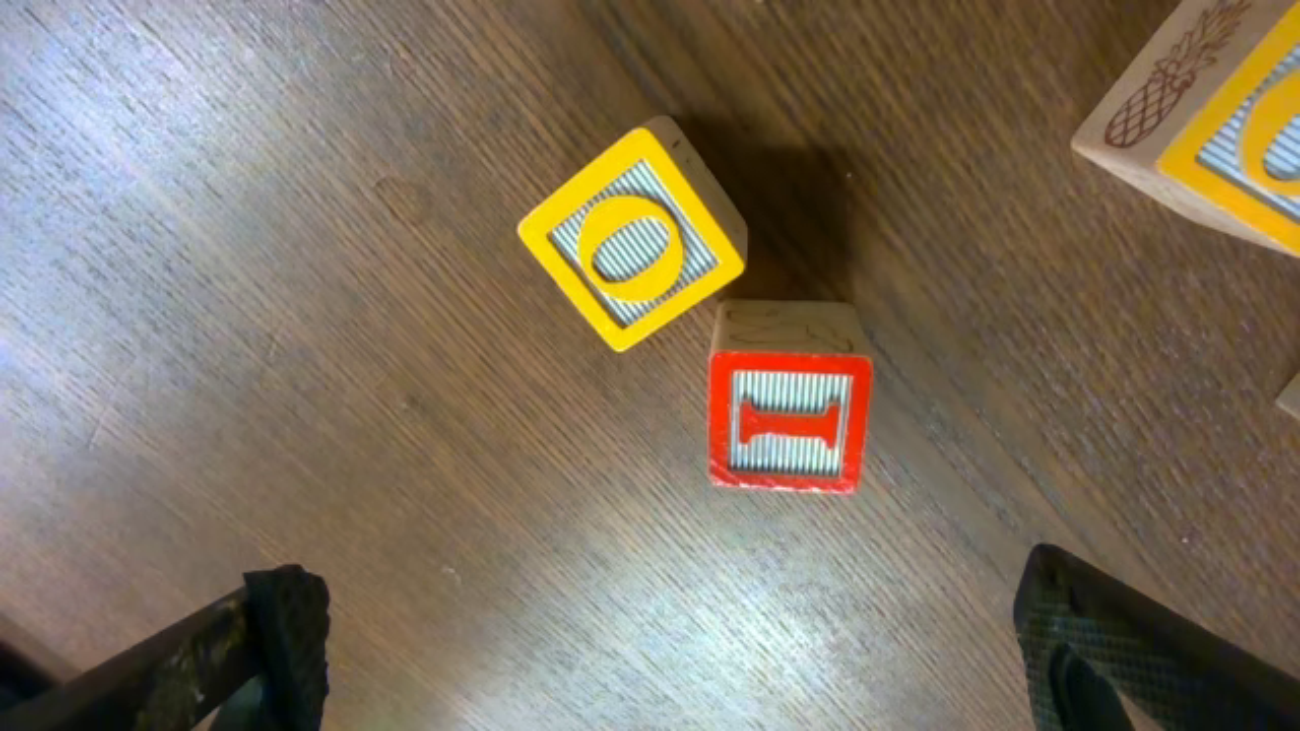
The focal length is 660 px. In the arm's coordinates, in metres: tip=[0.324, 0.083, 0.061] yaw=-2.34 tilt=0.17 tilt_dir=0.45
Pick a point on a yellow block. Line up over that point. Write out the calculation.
Yellow block: pixel (646, 189)
Where the gripper would land: (693, 392)
Error right in the picture ≈ -0.007 m
Error up in the picture ≈ 0.052 m
Picture right, in the arm's axes = (cos(yaw), sin(yaw)) = (cos(-2.34), sin(-2.34)) = (-0.696, -0.718)
Picture up, in the arm's axes = (-sin(yaw), cos(yaw)) = (0.718, -0.696)
Move = error right · picture right + error up · picture up = -0.007 · (-0.696, -0.718) + 0.052 · (0.718, -0.696) = (0.042, -0.031) m
Target = tip + move = (0.324, 0.083) + (0.042, -0.031) = (0.366, 0.052) m
Distance to move = √(0.042² + (-0.031)²) = 0.052 m
Lined up to begin with (within 0.02 m)? 0.052 ≥ 0.02, so no
